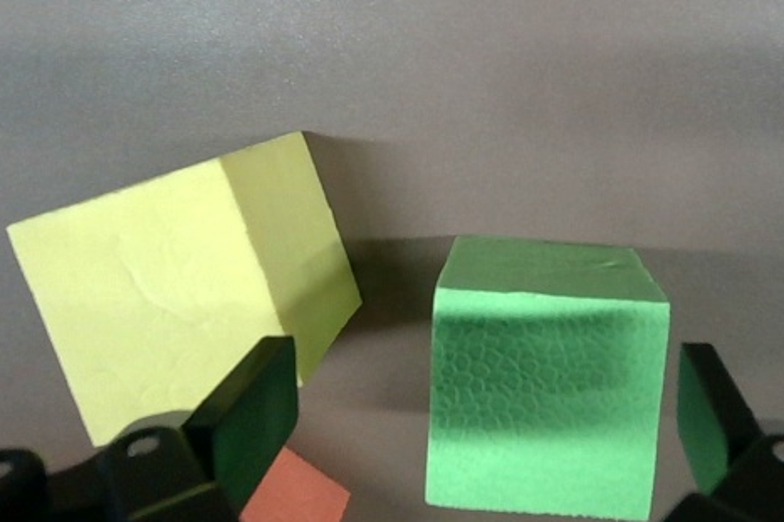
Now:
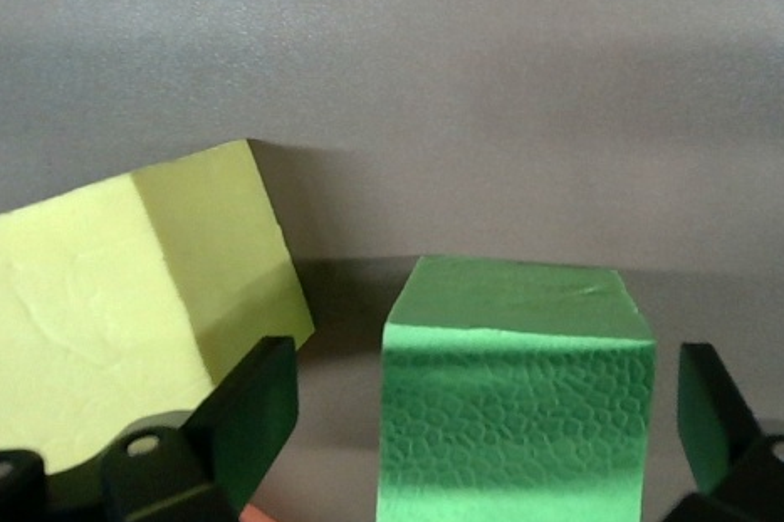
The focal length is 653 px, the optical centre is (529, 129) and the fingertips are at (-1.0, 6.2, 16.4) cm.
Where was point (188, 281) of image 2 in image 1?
[265, 251]
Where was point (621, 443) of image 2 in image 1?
[641, 392]
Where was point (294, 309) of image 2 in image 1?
[345, 283]
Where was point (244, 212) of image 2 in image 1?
[302, 195]
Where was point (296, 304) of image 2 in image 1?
[346, 279]
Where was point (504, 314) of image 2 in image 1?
[537, 282]
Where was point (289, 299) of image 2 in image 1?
[341, 274]
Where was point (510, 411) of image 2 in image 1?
[543, 364]
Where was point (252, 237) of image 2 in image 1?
[310, 218]
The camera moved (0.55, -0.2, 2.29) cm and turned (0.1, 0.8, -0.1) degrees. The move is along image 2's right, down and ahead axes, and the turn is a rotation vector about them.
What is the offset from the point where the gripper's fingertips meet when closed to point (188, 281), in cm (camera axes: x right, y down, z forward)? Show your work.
Same point in image 1: (265, 251)
Lens distortion: small
Without the rotation = (265, 251) rotated by (-0.1, -0.8, 0.1) degrees = (254, 252)
Shift in x = 254 - 188 = 66 px
Pixels from centre = 254 - 529 = -275 px
Depth = (focal length · move right - pixels from centre · move ahead) / shift = (653 · 0.55 - (-275) · 2.29) / 66 = (359.15 - (-629.75)) / 66 = 988.9 / 66 = 15.0 cm
Right of the camera = (x - centre x) · depth / focal length = (188 - 529) · 15.0 / 653 = -7.8 cm
Down from the camera = (y - centre y) · depth / focal length = (281 - 129) · 15.0 / 653 = 3.5 cm
Offset = (right, down, depth) - fingertips = (-7.8, 3.5, 15.0) - (-1.0, 6.2, 16.4) = (-6.8, -2.7, -1.4) cm
Between the fingers? no
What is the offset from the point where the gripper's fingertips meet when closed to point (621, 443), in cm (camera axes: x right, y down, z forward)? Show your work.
Same point in image 1: (641, 392)
Lens distortion: small
Without the rotation = (641, 392) rotated by (-0.1, -0.8, 0.1) degrees = (631, 393)
Shift in y = 393 - 443 = -50 px
Pixels from centre = 393 - 129 = 264 px
Depth = (focal length · move down - pixels from centre · move ahead) / shift = (653 · (-0.2) - 264 · 2.29) / (-50) = (-130.6 - 604.56) / (-50) = -735.16 / (-50) = 14.7 cm
Right of the camera = (x - centre x) · depth / focal length = (621 - 529) · 14.7 / 653 = 2.1 cm
Down from the camera = (y - centre y) · depth / focal length = (443 - 129) · 14.7 / 653 = 7.1 cm
Offset = (right, down, depth) - fingertips = (2.1, 7.1, 14.7) - (-1.0, 6.2, 16.4) = (3.1, 0.9, -1.7) cm
Between the fingers? maybe
